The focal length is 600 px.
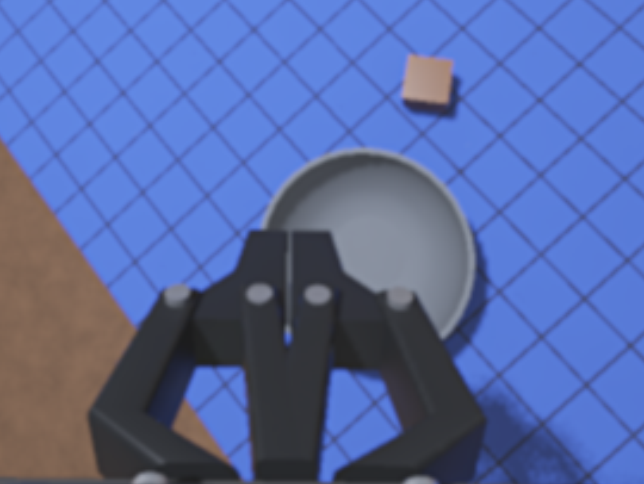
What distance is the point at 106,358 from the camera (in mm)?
1441

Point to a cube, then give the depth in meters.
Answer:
[428, 82], 0.374 meters

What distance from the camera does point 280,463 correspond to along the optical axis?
9.0 cm

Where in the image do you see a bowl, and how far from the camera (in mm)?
(382, 227), 404 mm

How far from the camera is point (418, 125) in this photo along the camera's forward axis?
1.324 ft

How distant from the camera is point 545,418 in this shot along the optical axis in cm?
39.6
